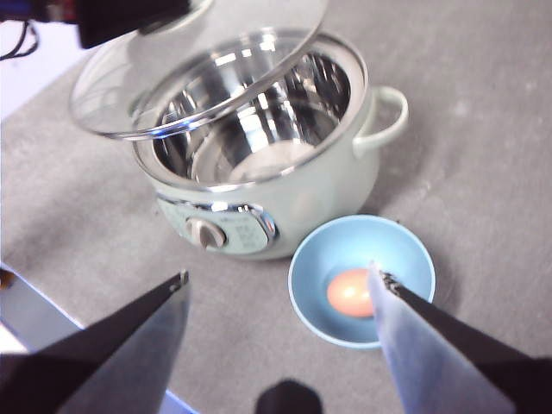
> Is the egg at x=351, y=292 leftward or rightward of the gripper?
right
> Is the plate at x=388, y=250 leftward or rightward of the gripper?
right
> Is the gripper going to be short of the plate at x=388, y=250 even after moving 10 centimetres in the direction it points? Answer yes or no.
yes
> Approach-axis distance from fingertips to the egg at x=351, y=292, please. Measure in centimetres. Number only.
17.2
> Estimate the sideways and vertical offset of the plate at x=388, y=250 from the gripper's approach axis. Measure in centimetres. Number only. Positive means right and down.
(9.9, 9.8)
